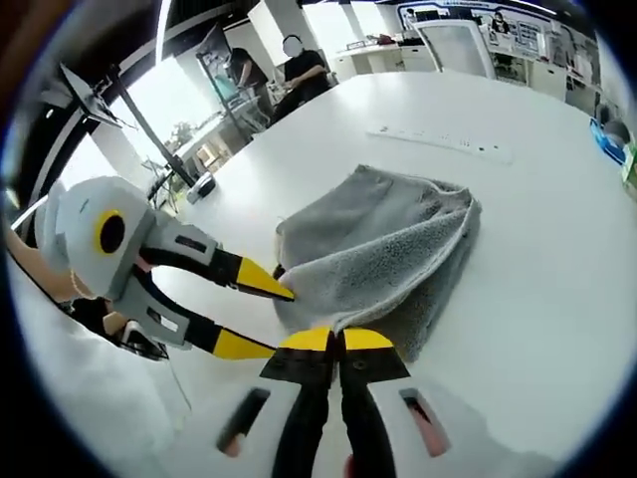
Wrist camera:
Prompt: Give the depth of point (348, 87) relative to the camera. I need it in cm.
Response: 73.3cm

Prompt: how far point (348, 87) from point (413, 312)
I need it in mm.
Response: 898mm

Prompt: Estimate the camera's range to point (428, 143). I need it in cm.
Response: 31.6cm

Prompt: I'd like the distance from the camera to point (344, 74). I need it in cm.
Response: 253.5cm

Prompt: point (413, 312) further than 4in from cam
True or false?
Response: True

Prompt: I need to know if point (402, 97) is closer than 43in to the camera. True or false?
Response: True

